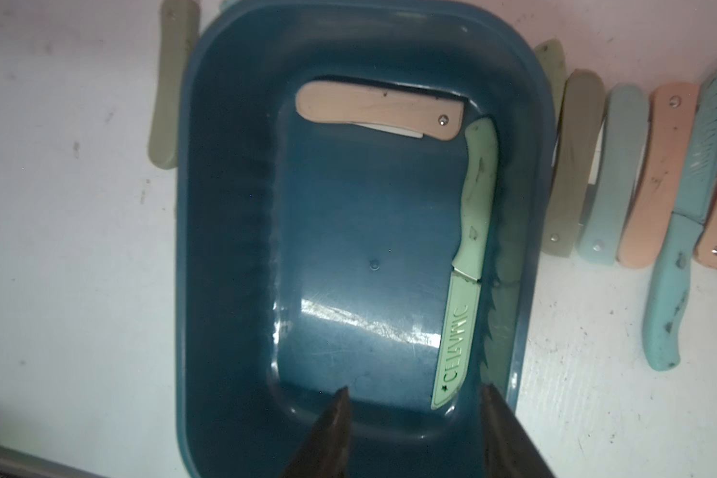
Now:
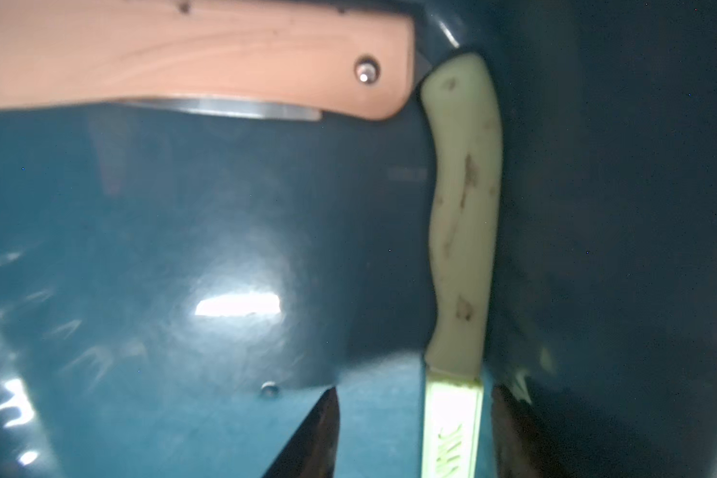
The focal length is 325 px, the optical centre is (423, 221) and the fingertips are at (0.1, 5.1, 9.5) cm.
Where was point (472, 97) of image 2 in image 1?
[485, 134]
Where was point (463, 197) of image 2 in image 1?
[477, 176]
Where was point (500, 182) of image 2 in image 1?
[495, 172]
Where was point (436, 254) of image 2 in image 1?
[463, 204]
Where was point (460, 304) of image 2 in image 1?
[471, 230]
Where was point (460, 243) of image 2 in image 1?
[474, 198]
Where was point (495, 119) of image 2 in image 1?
[495, 144]
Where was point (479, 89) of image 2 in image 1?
[488, 131]
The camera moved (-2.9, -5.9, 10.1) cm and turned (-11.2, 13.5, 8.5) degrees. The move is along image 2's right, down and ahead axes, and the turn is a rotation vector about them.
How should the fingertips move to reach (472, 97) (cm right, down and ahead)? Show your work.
Match in image 1: (485, 134)
Lens distortion: small
Without the rotation = (485, 134) rotated by (11.2, -13.5, -8.5) degrees = (390, 60)
Disparity in x = 390 - 472 = -82 px
Pixels from centre = 390 - 423 = -33 px
Depth = (focal length * move right - pixels from centre * move ahead) / disparity = (325 * (-2.9) - (-33) * 10.1) / (-82) = (-942.5 - (-333.3)) / (-82) = -609.2 / (-82) = 7.4 cm
Right of the camera ~ 1.1 cm
Down from the camera ~ -2.6 cm
Offset = (right, down, depth) - fingertips = (1.1, -2.6, 7.4) - (0.1, 5.1, 9.5) = (1.0, -7.7, -2.1) cm
Between the fingers? no
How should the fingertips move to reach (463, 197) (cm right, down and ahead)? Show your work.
Match in image 1: (477, 176)
Lens distortion: small
Without the rotation = (477, 176) rotated by (11.2, -13.5, -8.5) degrees = (388, 107)
Disparity in y = 107 - 197 = -90 px
Pixels from centre = 107 - 221 = -114 px
Depth = (focal length * move down - pixels from centre * move ahead) / disparity = (325 * (-5.9) - (-114) * 10.1) / (-90) = (-1917.5 - (-1151.4)) / (-90) = -766.1 / (-90) = 8.5 cm
Right of the camera = (x - centre x) * depth / focal length = (463 - 423) * 8.5 / 325 = 1.0 cm
Down from the camera = (y - centre y) * depth / focal length = (197 - 221) * 8.5 / 325 = -0.6 cm
Offset = (right, down, depth) - fingertips = (1.0, -0.6, 8.5) - (0.1, 5.1, 9.5) = (0.9, -5.7, -1.0) cm
Between the fingers? no
